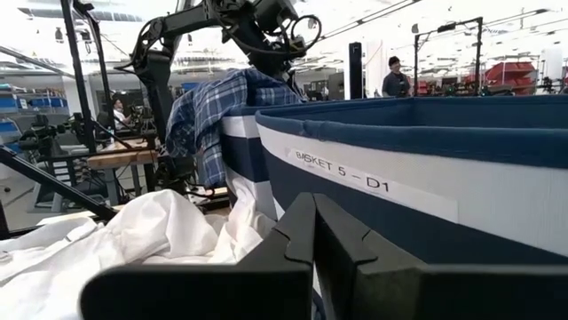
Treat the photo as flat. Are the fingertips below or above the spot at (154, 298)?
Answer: above
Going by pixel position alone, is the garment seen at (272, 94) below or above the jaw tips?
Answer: above
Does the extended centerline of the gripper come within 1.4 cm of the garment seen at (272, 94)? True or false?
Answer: false
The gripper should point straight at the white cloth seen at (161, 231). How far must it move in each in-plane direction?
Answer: 19.1 cm left; 19.3 cm down
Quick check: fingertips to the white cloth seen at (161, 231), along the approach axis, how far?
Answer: 26.1 cm
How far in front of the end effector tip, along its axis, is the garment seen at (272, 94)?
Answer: 40.9 cm
